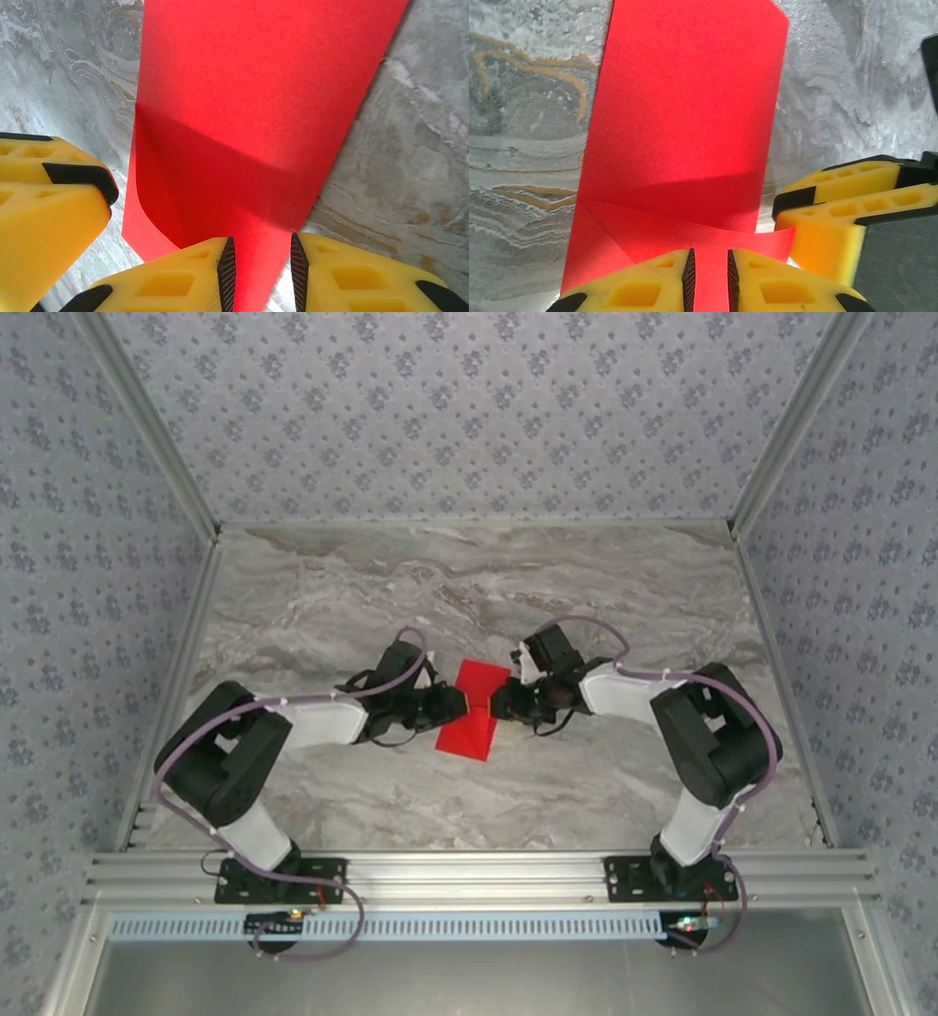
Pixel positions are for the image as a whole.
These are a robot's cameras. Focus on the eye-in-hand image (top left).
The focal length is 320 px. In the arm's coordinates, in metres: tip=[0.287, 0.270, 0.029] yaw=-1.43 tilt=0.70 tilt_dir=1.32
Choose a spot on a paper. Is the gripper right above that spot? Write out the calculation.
Paper: pixel (267, 43)
Where the gripper would land: (289, 229)
Error right in the image ≈ -0.007 m
Error up in the image ≈ 0.061 m
Image right, in the arm's axes = (cos(yaw), sin(yaw)) = (cos(-1.43), sin(-1.43)) = (0.140, -0.990)
Image up, in the arm's axes = (-sin(yaw), cos(yaw)) = (0.990, 0.140)
Move = error right * image right + error up * image up = -0.007 * (0.140, -0.990) + 0.061 * (0.990, 0.140) = (0.059, 0.015) m
New position = tip + move = (0.287, 0.270) + (0.059, 0.015) = (0.346, 0.285) m
Distance to move = sqrt(0.059^2 + 0.015^2) = 0.061 m
Lined up (within 0.02 m)? 0.061 >= 0.02, so no
